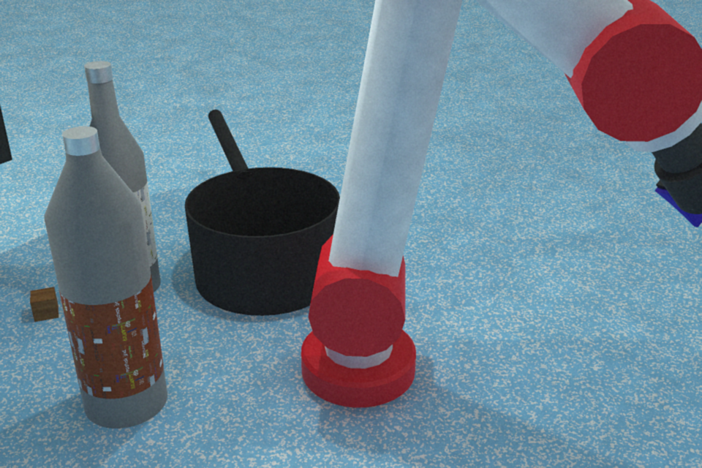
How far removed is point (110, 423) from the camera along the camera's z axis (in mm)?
823

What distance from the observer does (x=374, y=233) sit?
0.78 meters

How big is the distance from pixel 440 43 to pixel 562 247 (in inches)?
21.70

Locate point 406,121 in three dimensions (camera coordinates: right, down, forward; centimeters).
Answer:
(5.0, -10.1, 71.8)

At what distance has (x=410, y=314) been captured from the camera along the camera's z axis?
100.8 cm

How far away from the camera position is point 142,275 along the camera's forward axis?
30.34 inches

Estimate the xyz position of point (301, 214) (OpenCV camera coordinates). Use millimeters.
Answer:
(-70, -28, 1138)

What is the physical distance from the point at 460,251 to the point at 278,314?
29.4 centimetres

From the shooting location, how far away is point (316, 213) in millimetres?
1118

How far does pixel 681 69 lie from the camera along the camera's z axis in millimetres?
623

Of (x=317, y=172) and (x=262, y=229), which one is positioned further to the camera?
(x=317, y=172)

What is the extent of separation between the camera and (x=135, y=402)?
81.8 centimetres

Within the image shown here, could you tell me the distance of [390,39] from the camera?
68.7 centimetres

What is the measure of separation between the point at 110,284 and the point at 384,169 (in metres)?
0.28

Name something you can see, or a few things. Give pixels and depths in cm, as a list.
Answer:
- bottle [105, 287]: 74.3 cm
- cube [44, 304]: 98.2 cm

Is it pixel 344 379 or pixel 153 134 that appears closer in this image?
pixel 344 379

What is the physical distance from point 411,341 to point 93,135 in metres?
0.41

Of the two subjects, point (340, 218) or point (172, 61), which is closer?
point (340, 218)
